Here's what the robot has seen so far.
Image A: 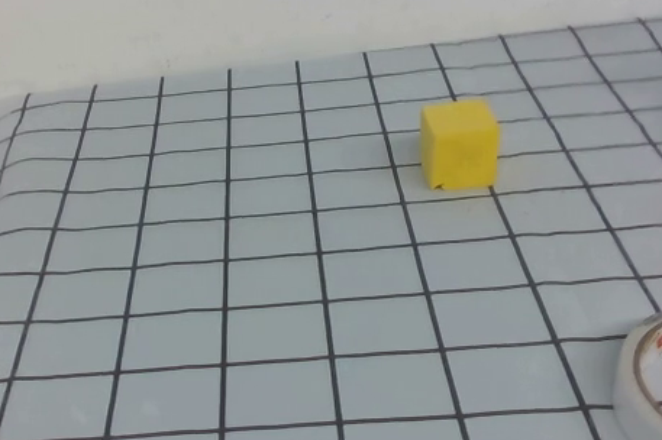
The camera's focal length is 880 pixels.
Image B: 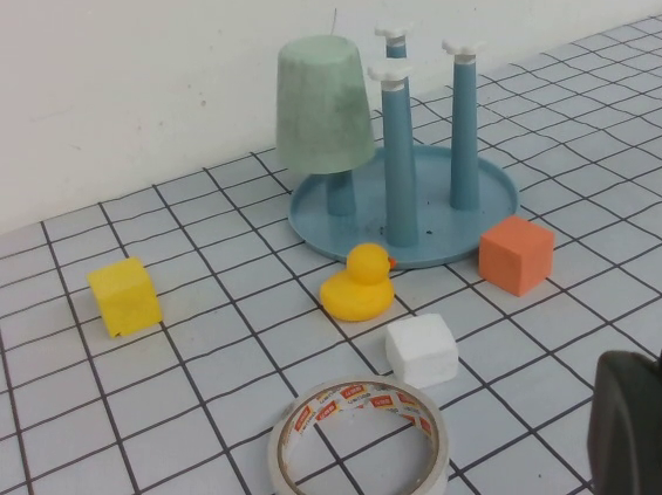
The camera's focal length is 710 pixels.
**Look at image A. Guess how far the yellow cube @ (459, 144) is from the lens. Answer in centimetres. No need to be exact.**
~48 cm

